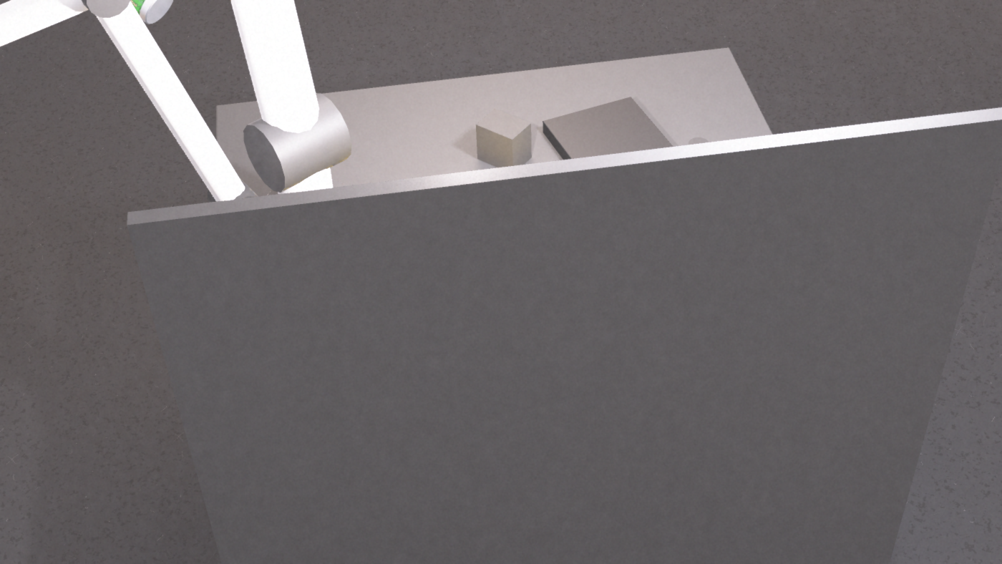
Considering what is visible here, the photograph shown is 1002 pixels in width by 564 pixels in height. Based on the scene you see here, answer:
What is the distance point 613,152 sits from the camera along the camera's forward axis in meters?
2.161

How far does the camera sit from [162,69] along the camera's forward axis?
169.8cm

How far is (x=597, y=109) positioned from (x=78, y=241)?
1.379m

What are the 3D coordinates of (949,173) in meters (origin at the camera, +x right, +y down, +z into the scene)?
(0.481, -0.116, 1.476)

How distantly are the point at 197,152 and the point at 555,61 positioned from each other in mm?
1851

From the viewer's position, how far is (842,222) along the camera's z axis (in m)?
1.500

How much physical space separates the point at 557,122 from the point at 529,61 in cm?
134.1

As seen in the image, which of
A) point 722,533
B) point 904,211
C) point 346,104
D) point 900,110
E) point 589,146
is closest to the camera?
point 904,211

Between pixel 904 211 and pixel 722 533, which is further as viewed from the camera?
pixel 722 533

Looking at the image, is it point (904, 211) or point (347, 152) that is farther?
point (347, 152)

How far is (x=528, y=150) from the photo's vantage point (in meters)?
2.178

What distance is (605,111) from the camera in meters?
2.240

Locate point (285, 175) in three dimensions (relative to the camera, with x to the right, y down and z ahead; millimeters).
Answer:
(-304, -150, 1939)

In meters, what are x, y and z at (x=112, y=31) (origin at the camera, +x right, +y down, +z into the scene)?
(-0.461, -0.297, 1.634)

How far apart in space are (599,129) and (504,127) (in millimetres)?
165

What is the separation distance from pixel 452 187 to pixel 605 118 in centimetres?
88.8

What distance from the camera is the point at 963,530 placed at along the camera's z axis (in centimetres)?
242.4

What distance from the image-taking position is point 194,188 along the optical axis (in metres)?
3.187

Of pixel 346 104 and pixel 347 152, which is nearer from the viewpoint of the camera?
pixel 347 152

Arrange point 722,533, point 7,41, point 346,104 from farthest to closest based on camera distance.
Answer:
point 346,104
point 722,533
point 7,41

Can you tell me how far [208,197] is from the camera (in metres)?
1.915

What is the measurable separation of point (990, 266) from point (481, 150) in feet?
4.298

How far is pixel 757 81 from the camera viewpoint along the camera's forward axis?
3.437m
